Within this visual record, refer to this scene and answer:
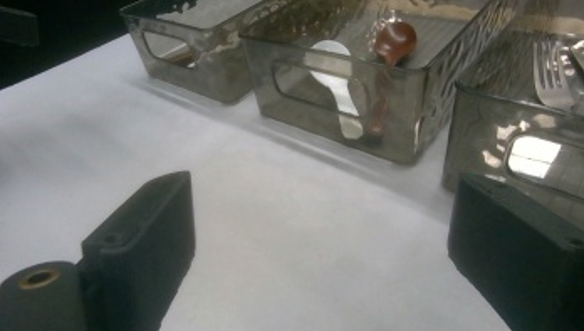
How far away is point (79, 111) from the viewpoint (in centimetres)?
39.1

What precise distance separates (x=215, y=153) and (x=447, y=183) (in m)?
0.178

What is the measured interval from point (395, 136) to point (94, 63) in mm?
425

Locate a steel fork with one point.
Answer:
(551,74)

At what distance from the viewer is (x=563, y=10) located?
1.163 ft

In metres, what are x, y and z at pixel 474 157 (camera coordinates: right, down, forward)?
(0.104, -0.005, 0.208)

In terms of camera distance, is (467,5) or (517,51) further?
(467,5)

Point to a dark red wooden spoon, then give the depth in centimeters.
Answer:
(390,46), 35.7 centimeters

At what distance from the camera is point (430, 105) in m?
0.234

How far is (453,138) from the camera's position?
0.691ft

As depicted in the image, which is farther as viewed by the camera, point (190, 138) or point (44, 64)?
point (44, 64)

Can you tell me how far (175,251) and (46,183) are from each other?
28.9 cm

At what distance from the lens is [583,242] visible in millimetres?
64

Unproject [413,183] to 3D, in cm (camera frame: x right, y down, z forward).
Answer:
(8.2, 1.3, 24.7)

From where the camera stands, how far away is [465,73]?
196mm

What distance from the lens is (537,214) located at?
0.244ft

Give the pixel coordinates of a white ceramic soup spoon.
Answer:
(334, 84)

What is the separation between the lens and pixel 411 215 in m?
0.228

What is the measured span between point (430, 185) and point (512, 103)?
82 mm
